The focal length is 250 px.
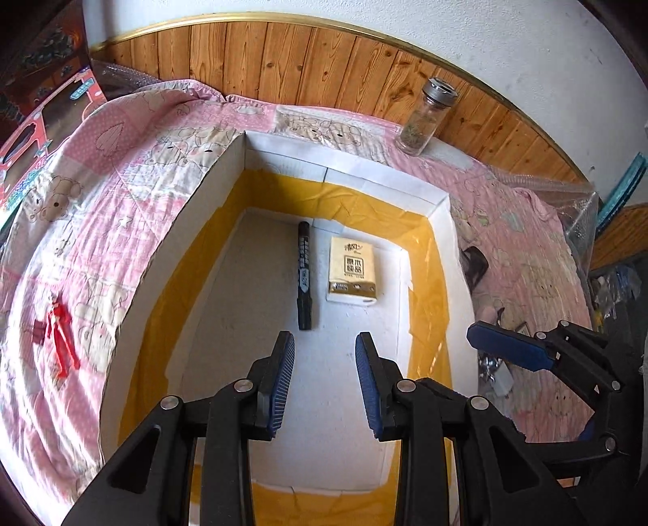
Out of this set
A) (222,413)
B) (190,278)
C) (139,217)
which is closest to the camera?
(222,413)

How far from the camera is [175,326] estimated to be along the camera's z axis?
167mm

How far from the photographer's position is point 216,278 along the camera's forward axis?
0.242m

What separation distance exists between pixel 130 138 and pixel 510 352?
573mm

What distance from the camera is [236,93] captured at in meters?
0.420

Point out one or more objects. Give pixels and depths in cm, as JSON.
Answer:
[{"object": "container", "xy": [440, 211], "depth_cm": 22.3}, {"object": "black marker", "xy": [304, 275], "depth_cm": 25.3}]

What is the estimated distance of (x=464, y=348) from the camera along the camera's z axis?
15.1 centimetres

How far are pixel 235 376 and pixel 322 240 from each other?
0.583 ft

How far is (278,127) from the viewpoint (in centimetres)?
39.5

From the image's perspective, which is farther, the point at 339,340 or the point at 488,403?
the point at 339,340

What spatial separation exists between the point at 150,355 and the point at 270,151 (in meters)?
0.198

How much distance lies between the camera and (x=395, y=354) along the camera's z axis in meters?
0.246

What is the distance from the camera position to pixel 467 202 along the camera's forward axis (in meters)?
0.424

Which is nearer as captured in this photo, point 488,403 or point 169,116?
point 488,403

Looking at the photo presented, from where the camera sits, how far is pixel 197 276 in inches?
7.61

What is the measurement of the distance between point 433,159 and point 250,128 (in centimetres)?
39.0

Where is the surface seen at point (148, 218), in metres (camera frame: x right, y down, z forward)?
(-0.222, -0.070, 0.254)

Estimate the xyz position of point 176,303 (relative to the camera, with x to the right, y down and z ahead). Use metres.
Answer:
(-0.109, 0.022, 0.162)
